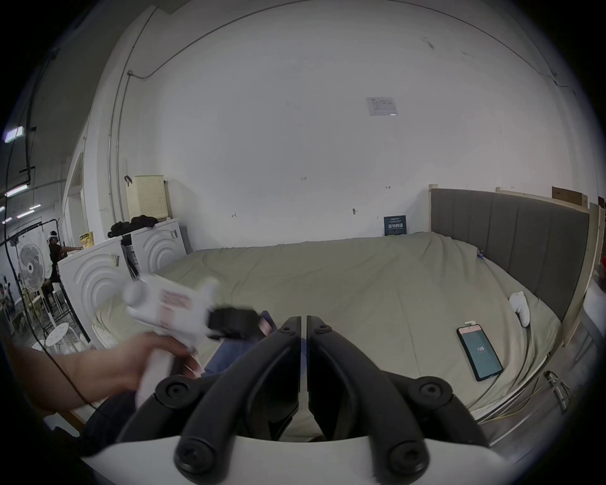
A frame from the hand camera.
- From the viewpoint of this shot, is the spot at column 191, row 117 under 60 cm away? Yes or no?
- no
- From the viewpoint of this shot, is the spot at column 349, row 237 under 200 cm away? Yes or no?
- yes
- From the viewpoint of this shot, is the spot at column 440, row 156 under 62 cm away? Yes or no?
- no
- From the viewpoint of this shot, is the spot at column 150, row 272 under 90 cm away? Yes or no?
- no
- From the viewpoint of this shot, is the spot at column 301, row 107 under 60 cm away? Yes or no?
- no
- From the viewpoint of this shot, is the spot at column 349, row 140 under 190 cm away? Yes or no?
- yes
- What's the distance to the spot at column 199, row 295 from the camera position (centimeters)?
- roughly 22.1 cm
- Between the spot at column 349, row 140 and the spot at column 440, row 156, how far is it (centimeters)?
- roughly 73.2 cm
